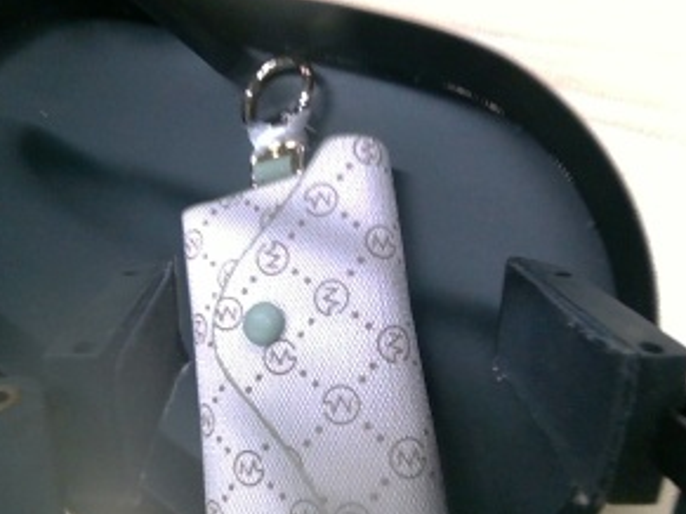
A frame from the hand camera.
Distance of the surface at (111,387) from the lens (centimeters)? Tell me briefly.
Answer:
It's about 6.4 cm away.
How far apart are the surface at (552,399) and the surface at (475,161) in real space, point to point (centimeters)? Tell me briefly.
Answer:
Around 7.4 cm.
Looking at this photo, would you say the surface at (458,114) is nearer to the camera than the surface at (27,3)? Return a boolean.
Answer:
true
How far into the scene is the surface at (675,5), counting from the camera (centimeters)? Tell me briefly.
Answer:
It's roughly 13.7 cm from the lens.
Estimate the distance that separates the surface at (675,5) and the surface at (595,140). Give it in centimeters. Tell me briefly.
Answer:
Best guess: 6.0 cm.
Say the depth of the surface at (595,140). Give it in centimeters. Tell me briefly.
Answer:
Its depth is about 10.8 cm.
